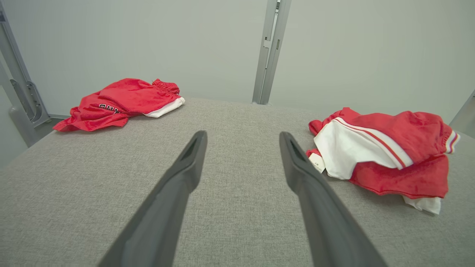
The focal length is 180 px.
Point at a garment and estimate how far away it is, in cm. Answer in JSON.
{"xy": [131, 97], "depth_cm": 34.7}
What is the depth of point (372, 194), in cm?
24.3
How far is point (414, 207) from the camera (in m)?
0.233
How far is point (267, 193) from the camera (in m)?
0.228
